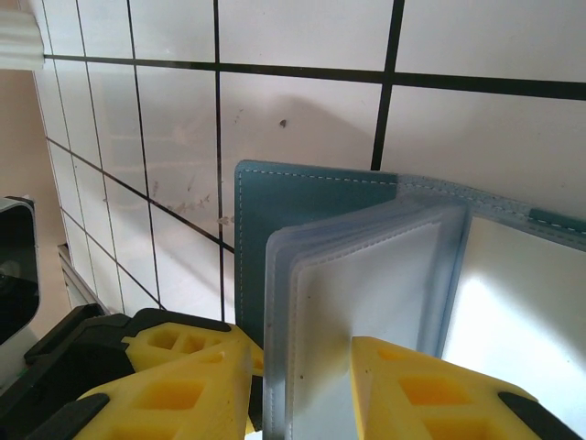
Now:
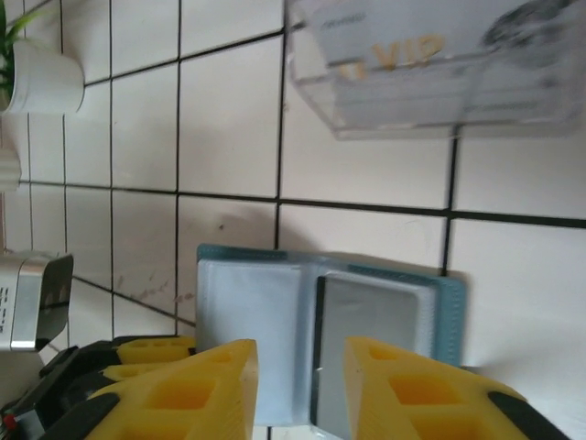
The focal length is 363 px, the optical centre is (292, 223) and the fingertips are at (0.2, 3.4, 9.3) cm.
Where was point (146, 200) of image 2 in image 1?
[178, 80]
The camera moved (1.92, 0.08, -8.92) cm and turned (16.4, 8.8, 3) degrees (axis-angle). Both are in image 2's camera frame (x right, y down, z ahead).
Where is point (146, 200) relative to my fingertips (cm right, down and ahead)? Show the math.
In image 1: (178, 80)
Lens distortion: small
With the camera's turn undone = (178, 80) rotated by (-16.4, -8.8, -3) degrees = (118, 193)
Shift in x = 118 − 146 = -28 px
Pixels from centre = 118 − 292 = -174 px
Depth = (focal length × move right − pixels from centre × move ahead) / shift = (363 × 1.92 − (-174) × (-8.92)) / (-28) = (696.96 − 1552.08) / (-28) = -855.12 / (-28) = 30.5 cm
Right of the camera = (x − centre x) × depth / focal length = (146 − 292) × 30.5 / 363 = -12.3 cm
Down from the camera = (y − centre y) × depth / focal length = (200 − 223) × 30.5 / 363 = -1.9 cm
From the fingertips = (right, down, depth) − fingertips = (-12.3, -1.9, 30.5) − (0.2, 3.4, 9.3) = (-12.5, -5.3, 21.2) cm
Between the fingers? no
